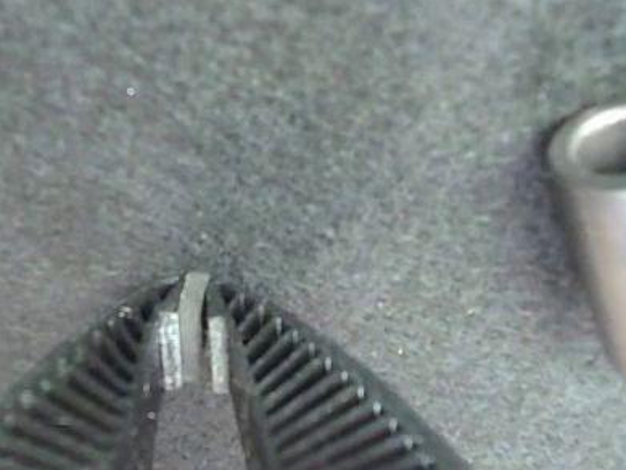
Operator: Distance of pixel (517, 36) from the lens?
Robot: Approx. 101 millimeters.
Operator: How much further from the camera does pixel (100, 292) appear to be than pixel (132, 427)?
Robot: Approx. 46 millimeters.
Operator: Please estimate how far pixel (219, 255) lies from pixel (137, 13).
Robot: Approx. 48 millimeters.
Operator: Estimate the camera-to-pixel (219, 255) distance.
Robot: Approx. 133 millimeters.
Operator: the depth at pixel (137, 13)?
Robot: Approx. 101 millimeters.
